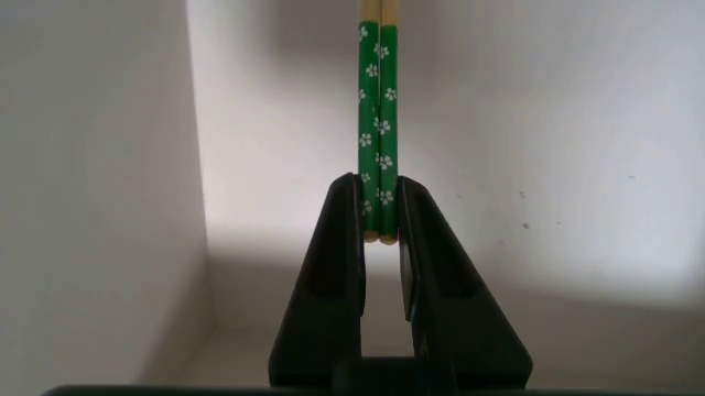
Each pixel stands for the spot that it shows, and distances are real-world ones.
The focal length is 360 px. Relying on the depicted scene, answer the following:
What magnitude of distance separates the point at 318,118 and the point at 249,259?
10.5cm

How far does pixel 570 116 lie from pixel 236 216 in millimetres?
194

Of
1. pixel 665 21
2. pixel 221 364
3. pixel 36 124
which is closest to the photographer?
pixel 36 124

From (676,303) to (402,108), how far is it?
19.3 cm

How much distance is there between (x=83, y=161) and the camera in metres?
0.133

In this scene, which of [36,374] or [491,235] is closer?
[36,374]

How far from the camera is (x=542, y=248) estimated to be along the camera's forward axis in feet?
0.670

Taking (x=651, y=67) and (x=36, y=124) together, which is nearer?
(x=36, y=124)

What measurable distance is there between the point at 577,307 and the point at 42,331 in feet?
0.856

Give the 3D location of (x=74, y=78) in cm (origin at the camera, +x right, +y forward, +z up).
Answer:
(-9.7, 12.5, 4.1)

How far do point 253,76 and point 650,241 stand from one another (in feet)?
0.758

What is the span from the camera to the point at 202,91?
0.652ft

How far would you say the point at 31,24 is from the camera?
10.9 cm

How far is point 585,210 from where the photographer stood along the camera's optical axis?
0.632 feet

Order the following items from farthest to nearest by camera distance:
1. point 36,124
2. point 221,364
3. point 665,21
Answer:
point 221,364 > point 665,21 > point 36,124

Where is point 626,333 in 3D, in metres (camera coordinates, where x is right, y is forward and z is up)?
(0.168, 0.218, -0.084)

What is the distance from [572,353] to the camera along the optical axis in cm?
22.9

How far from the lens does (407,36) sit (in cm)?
17.3

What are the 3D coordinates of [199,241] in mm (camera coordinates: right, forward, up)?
(-96, 228, -29)

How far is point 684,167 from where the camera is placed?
17.7 centimetres

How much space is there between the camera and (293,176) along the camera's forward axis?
0.688 ft

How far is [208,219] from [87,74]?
0.117 meters
